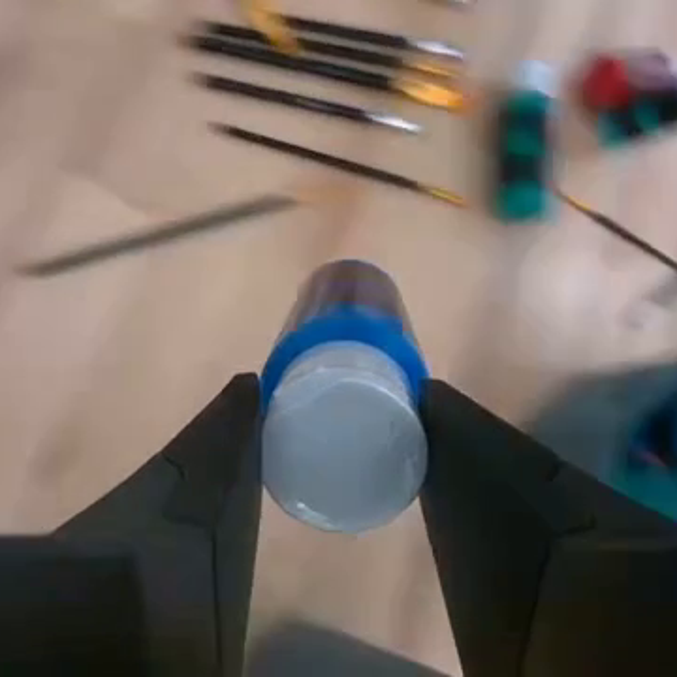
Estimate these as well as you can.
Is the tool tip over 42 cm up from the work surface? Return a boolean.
False
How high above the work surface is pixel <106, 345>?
0.0 cm
